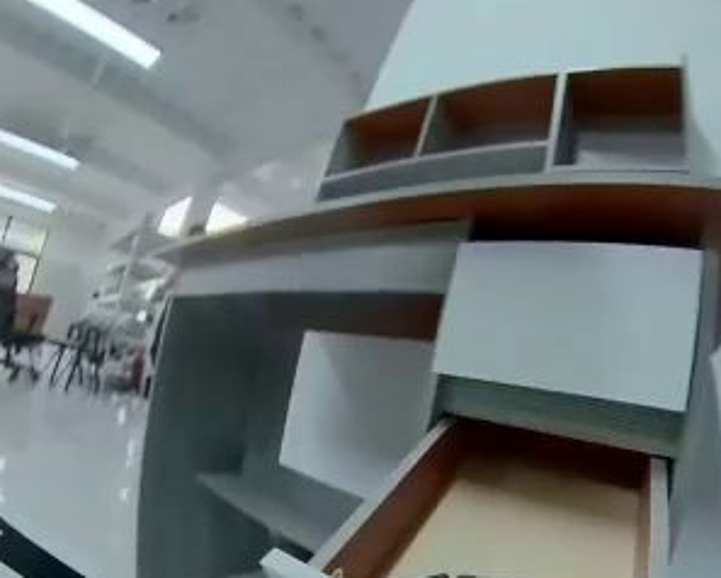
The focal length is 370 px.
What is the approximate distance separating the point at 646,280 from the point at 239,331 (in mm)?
769

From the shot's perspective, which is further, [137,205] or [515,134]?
[137,205]

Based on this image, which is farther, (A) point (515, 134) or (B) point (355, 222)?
(A) point (515, 134)

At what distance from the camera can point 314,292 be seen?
44.9 cm

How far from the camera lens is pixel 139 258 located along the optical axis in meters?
4.463

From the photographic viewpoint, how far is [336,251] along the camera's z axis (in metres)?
0.442

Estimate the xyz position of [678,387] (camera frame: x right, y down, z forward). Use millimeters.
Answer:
(197, 50, 169)

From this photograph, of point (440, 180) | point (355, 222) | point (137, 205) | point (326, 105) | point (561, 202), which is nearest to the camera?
point (561, 202)

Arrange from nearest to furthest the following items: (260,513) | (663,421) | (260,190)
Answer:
(663,421) → (260,513) → (260,190)

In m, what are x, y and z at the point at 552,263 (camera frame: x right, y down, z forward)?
(0.142, -0.025, 0.259)

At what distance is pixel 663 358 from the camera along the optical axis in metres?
0.182

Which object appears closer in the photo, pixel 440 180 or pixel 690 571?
pixel 690 571

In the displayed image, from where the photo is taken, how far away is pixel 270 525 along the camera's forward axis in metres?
0.539

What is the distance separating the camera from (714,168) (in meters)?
0.531

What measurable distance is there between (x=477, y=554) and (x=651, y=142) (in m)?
0.830

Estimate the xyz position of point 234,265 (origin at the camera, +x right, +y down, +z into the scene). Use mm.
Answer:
(-195, -40, 594)

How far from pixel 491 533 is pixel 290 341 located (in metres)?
0.742

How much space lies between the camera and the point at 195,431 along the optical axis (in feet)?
2.377

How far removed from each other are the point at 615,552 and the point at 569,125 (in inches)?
31.80

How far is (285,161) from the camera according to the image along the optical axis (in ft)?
13.748

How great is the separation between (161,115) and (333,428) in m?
4.290

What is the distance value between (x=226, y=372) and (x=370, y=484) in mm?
396

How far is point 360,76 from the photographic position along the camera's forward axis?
290.6 centimetres
